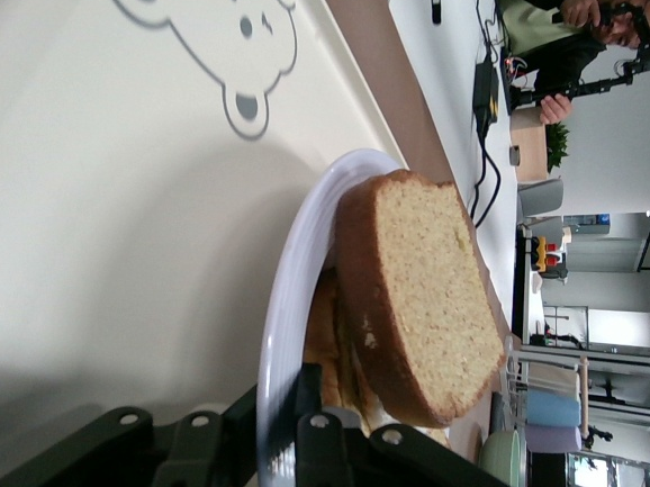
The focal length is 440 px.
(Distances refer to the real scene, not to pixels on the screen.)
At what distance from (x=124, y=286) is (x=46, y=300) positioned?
2.6 centimetres

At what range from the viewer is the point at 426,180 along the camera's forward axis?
21.5 centimetres

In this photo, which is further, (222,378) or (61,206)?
(222,378)

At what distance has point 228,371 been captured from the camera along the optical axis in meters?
0.197

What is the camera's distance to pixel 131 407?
0.375 ft

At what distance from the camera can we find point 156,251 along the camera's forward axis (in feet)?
0.534

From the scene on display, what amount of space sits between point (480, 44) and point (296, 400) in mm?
909

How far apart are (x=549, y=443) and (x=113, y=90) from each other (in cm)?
114.2

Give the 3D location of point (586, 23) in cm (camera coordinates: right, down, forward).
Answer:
(81.4, -68.7, 135.3)

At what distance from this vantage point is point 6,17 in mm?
119

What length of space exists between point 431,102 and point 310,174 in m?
0.320

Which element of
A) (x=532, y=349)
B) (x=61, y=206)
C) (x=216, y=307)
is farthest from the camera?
(x=532, y=349)

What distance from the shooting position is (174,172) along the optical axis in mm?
170

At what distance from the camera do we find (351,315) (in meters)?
0.167

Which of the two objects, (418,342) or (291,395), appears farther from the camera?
(418,342)

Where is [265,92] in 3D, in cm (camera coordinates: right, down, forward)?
(-3.1, -7.8, 22.4)

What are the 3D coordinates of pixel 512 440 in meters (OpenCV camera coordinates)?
(0.328, 0.345, 0.765)

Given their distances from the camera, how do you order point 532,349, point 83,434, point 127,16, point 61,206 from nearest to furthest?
point 83,434
point 61,206
point 127,16
point 532,349

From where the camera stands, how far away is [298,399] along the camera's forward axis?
0.444ft

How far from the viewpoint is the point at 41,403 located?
0.410 ft

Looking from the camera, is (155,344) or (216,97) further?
(216,97)

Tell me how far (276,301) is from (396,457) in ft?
0.183

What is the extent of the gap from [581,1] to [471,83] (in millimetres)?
893
